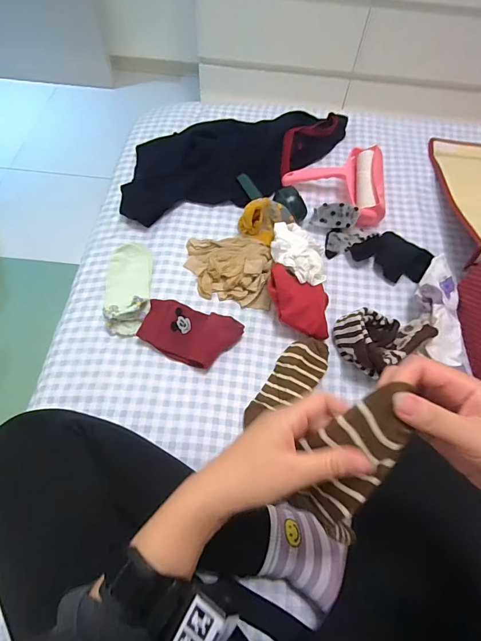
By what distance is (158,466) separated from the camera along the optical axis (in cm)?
43.7

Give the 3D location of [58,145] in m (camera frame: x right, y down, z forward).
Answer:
(-0.825, -0.796, 1.712)

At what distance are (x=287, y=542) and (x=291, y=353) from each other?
0.251 m

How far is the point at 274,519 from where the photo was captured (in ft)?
1.517

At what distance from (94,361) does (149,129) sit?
562 millimetres

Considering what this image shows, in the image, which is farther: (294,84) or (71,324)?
(294,84)

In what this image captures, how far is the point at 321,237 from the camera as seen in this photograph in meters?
0.710

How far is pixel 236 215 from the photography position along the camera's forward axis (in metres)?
0.724

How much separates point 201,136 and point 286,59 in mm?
924

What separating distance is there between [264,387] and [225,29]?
1431 mm

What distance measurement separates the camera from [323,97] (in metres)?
1.519

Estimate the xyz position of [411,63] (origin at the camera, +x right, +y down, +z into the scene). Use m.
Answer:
(0.664, -0.997, 1.465)

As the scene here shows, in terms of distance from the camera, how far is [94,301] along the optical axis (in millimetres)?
625

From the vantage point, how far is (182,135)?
0.786m

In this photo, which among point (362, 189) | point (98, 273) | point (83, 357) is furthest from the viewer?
point (362, 189)

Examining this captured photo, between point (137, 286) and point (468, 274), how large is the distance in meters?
0.554

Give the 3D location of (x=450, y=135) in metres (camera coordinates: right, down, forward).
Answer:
(0.483, -0.425, 0.866)

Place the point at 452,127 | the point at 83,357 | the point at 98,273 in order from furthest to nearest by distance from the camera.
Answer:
1. the point at 452,127
2. the point at 98,273
3. the point at 83,357

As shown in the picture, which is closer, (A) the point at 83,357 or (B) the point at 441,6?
(A) the point at 83,357

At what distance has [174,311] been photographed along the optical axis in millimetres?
595

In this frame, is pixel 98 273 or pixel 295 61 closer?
pixel 98 273

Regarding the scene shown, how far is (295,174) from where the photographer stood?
29.17 inches

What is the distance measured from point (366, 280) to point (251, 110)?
20.17 inches
